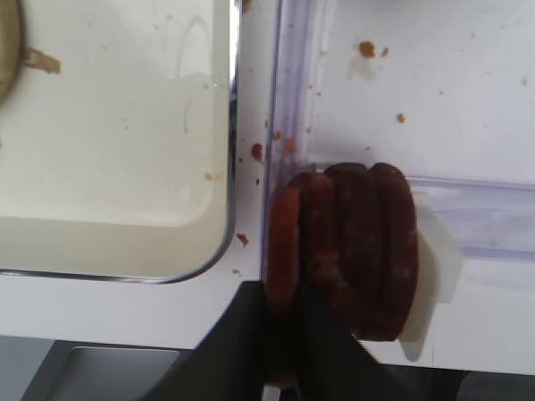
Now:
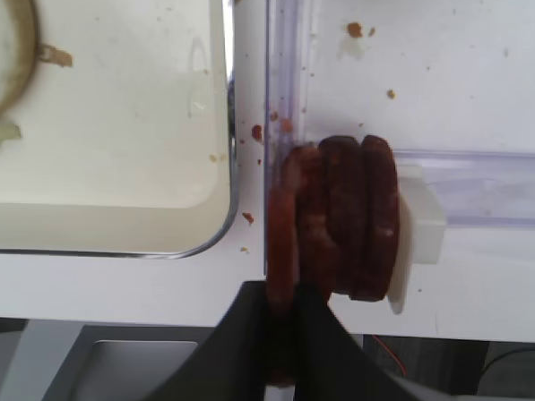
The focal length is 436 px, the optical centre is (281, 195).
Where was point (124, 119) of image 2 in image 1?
[114, 131]
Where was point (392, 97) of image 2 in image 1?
[401, 121]
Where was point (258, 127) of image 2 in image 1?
[259, 146]
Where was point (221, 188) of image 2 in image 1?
[216, 208]
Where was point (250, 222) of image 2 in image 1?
[244, 243]
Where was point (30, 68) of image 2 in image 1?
[14, 73]
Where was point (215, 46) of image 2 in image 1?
[217, 58]
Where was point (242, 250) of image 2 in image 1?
[234, 272]
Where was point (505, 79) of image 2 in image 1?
[522, 108]
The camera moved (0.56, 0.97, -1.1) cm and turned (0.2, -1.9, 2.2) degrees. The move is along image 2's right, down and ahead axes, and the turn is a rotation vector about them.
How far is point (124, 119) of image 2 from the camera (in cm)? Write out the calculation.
In image 1: (114, 131)
Lens distortion: small
With the camera's turn undone = (114, 131) rotated by (-0.2, 1.9, -2.2) degrees = (128, 139)
Parallax in y = 139 − 119 = 20 px
Pixels from centre = 139 − 195 = -56 px
Depth = (focal length × move down − pixels from centre × move ahead) ÷ parallax = (436 × 0.97 − (-56) × (-1.1)) ÷ 20 = (422.92 − 61.6) ÷ 20 = 361.32 ÷ 20 = 18.1 cm
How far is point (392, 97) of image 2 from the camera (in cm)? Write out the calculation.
In image 1: (401, 121)
Lens distortion: small
With the camera's turn undone = (401, 121) rotated by (-0.2, 1.9, -2.2) degrees = (414, 117)
Parallax in x = 414 − 392 = 22 px
Pixels from centre = 414 − 281 = 133 px
Depth = (focal length × move right − pixels from centre × move ahead) ÷ parallax = (436 × 0.56 − 133 × (-1.1)) ÷ 22 = (244.16 − (-146.3)) ÷ 22 = 390.46 ÷ 22 = 17.7 cm
